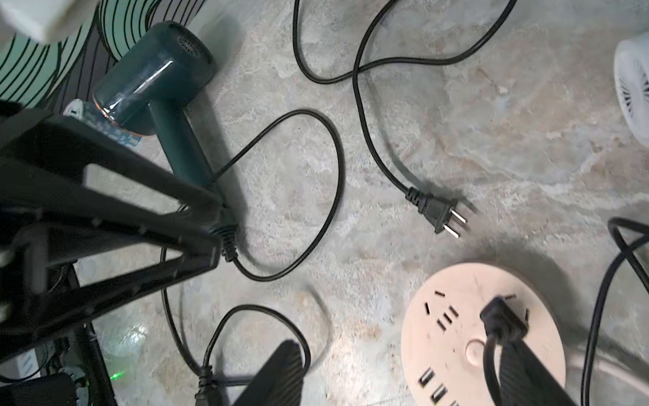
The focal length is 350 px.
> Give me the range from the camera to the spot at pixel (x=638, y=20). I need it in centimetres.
21.5
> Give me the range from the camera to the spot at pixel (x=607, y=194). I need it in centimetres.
21.8
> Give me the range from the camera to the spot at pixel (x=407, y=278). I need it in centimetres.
29.2
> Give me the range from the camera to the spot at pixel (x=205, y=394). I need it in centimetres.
36.9
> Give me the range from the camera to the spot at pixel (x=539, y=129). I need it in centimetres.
24.6
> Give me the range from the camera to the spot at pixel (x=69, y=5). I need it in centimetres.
12.9
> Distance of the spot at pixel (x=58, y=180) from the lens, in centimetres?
14.4
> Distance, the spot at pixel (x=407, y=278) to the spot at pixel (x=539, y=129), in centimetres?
15.5
